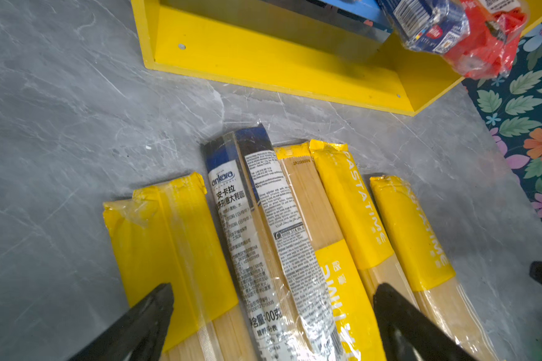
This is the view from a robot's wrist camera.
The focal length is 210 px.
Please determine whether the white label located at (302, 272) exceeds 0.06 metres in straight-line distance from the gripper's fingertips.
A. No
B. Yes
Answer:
B. Yes
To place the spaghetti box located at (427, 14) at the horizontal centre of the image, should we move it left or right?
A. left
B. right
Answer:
A. left
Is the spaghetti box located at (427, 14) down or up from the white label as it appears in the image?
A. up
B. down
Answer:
A. up
